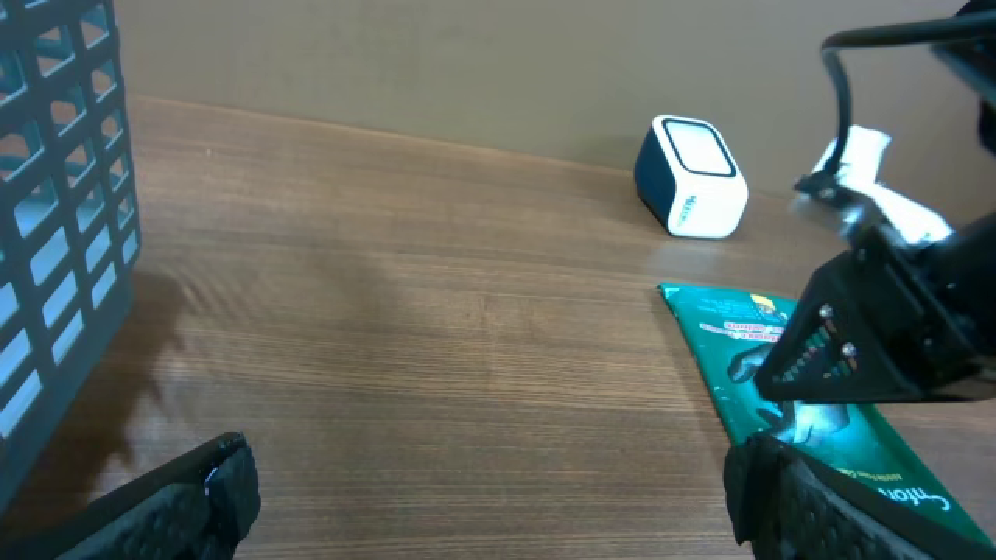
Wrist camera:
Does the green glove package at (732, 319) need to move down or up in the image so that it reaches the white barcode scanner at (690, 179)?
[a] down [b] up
b
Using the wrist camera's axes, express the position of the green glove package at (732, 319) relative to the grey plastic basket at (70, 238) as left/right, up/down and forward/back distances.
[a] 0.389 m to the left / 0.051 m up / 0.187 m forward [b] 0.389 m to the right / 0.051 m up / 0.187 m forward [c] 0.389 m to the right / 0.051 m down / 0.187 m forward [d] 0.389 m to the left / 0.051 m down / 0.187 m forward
c
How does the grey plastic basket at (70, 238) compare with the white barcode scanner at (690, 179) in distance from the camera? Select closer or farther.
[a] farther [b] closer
b
